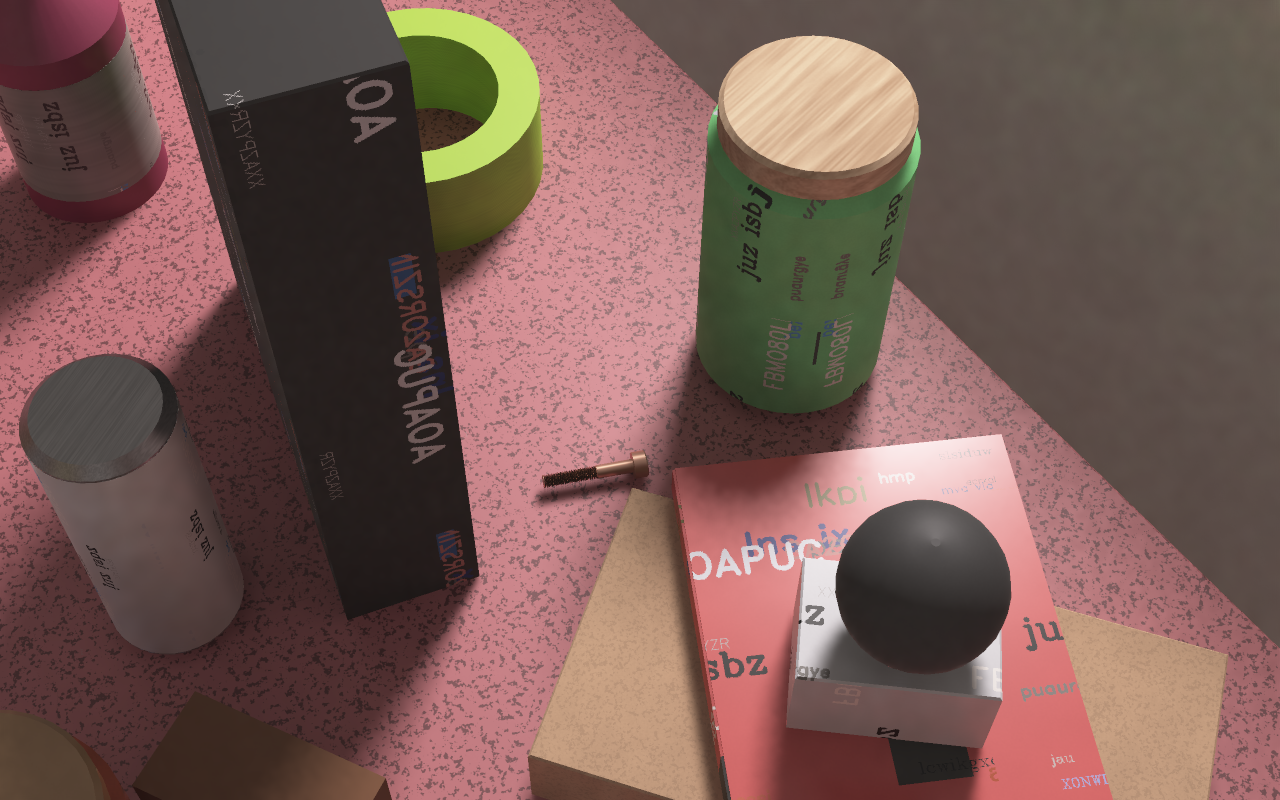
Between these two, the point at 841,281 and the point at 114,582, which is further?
the point at 841,281

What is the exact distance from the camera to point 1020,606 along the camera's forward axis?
62.8cm

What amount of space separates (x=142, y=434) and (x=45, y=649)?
0.493 feet

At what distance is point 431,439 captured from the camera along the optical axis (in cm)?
60.1

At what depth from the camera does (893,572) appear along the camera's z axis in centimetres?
53.0

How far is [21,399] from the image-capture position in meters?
0.739

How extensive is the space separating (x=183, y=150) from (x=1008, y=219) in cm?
51.6

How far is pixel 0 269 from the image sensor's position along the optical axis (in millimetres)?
781

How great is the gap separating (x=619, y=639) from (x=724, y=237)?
161 millimetres

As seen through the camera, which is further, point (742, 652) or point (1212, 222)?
point (1212, 222)

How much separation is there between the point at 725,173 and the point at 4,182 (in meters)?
0.379

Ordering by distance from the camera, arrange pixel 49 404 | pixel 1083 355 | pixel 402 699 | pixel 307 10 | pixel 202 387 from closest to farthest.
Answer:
pixel 307 10
pixel 49 404
pixel 402 699
pixel 202 387
pixel 1083 355

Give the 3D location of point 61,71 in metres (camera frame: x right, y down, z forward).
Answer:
(-0.247, -0.140, 0.723)

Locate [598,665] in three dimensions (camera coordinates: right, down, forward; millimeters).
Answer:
(-15, 98, 628)

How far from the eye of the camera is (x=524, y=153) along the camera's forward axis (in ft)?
2.553

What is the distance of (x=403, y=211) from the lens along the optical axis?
504 mm

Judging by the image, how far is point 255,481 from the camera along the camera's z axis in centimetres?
71.6
